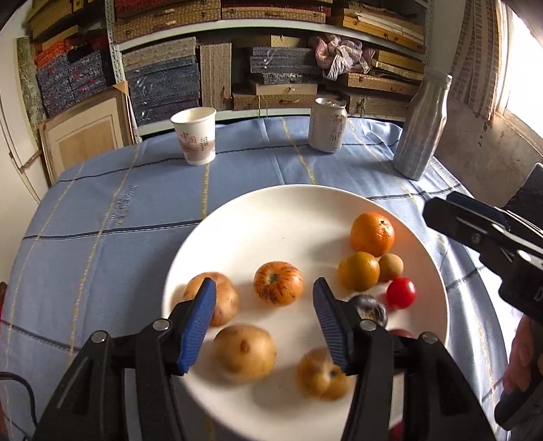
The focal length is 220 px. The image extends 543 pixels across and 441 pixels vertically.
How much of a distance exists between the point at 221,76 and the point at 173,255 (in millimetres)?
1103

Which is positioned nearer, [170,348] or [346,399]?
[170,348]

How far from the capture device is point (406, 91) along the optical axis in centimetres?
102.7

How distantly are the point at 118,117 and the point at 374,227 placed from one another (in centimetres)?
119.2

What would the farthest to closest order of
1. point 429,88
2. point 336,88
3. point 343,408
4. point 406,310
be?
1. point 336,88
2. point 429,88
3. point 406,310
4. point 343,408

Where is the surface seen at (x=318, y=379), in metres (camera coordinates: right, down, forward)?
(0.031, 0.102, 0.112)

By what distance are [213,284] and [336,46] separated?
130.6cm

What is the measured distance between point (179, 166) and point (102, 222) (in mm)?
159

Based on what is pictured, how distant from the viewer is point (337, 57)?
87.1cm

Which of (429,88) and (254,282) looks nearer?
(254,282)

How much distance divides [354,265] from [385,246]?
4.7cm

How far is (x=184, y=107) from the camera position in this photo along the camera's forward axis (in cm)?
101.9

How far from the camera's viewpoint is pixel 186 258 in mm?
179

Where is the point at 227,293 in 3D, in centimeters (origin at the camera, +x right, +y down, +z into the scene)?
(-3.3, 5.5, 15.7)

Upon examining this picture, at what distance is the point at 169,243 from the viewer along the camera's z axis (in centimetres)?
23.3

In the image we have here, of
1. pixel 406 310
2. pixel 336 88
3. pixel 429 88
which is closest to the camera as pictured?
pixel 406 310

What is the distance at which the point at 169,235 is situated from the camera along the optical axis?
241mm

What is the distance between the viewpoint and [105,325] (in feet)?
0.515

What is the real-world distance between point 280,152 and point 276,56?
920mm

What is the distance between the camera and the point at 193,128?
0.962 feet

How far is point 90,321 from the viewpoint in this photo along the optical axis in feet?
0.510

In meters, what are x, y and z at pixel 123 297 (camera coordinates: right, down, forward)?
(-0.154, 0.079, 0.181)

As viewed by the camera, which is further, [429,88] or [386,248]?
[429,88]
